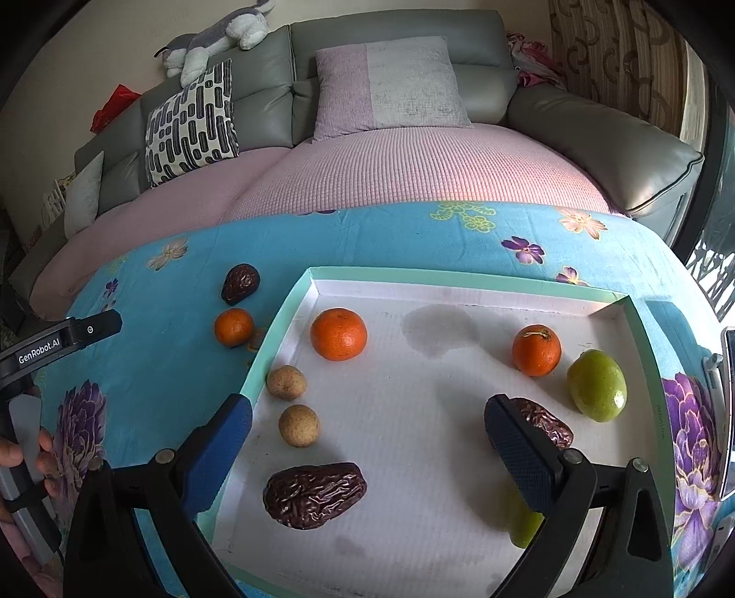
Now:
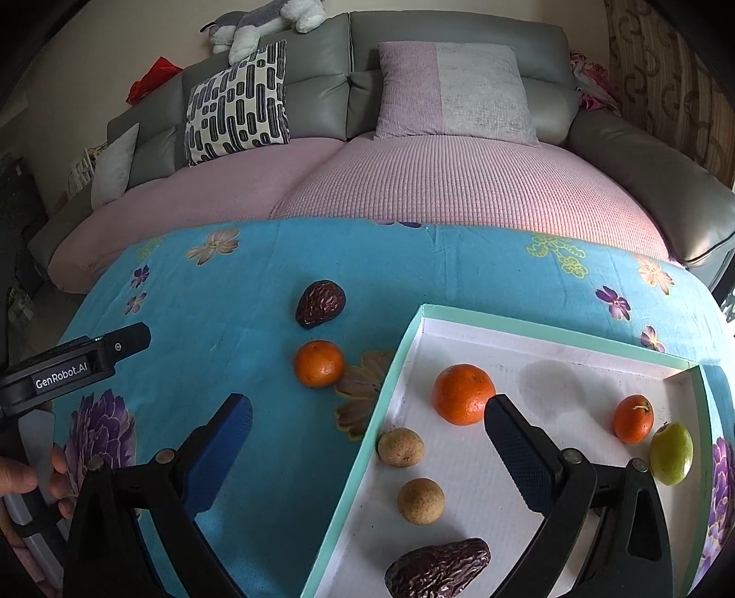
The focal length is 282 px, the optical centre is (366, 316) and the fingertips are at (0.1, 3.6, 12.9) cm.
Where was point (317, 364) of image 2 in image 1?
[228, 326]
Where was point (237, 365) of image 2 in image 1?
[180, 342]
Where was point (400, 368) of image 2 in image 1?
[288, 320]
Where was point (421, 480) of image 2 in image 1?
[296, 405]
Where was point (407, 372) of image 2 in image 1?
[300, 326]
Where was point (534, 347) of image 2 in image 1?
[418, 292]
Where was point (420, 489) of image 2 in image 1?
[292, 412]
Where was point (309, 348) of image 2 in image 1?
[223, 315]
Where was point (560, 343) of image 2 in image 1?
[445, 285]
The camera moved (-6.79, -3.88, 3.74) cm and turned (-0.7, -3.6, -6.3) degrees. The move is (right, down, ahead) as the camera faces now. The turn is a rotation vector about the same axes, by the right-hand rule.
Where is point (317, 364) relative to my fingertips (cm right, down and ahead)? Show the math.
Match in image 1: (228, 326)
Lens distortion: too large to triangulate
Estimated depth ≈ 18.4 cm
Right of the camera = (x - centre x) × depth / focal length = (317 - 366) × 18.4 / 282 = -3.2 cm
Down from the camera = (y - centre y) × depth / focal length = (364 - 316) × 18.4 / 282 = 3.1 cm
From the fingertips = (right, down, depth) - fingertips = (-3.2, 3.1, 18.4) - (0.1, 3.6, 12.9) = (-3.3, -0.5, 5.5) cm
Between the fingers? no
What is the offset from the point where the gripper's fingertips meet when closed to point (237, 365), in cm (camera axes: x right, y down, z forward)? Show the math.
Match in image 1: (180, 342)
Lens distortion: too large to triangulate
Estimated depth ≈ 21.6 cm
Right of the camera ≈ -10.7 cm
Down from the camera ≈ 4.1 cm
From the fingertips = (right, down, depth) - fingertips = (-10.7, 4.1, 21.6) - (0.1, 3.6, 12.9) = (-10.8, 0.5, 8.7) cm
Between the fingers? no
